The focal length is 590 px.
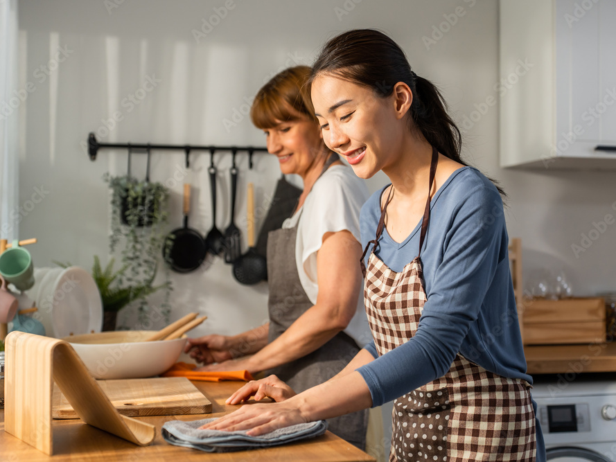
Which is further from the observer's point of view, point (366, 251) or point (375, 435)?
point (375, 435)

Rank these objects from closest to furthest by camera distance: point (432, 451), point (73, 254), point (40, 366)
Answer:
point (40, 366)
point (432, 451)
point (73, 254)

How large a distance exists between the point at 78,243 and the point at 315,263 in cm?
113

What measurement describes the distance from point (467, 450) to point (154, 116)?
1.70 m

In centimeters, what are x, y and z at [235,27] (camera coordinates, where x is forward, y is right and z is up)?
(226, -28, 78)

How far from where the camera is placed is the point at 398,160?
0.98m

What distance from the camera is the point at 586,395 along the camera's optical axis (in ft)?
6.52

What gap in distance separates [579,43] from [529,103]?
0.89 feet

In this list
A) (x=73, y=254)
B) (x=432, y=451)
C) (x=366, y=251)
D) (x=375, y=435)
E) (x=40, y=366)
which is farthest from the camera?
(x=73, y=254)

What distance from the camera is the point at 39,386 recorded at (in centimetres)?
74

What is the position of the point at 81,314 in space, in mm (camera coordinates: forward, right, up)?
(1674, -645, -238)

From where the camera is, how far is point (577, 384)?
6.62 feet

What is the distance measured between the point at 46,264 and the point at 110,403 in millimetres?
1491

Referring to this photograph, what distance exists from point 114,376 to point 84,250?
956mm

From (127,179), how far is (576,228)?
1849 mm

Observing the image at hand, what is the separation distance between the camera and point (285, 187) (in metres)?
2.22

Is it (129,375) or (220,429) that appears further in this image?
(129,375)

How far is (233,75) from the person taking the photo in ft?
7.39

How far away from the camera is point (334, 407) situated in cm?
76

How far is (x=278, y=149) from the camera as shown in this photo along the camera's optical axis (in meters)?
1.51

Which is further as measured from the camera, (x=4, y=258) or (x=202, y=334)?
(x=202, y=334)

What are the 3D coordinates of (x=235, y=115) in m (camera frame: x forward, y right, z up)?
(2.25, -0.27, 0.44)

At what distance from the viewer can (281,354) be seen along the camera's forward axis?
1.33 m
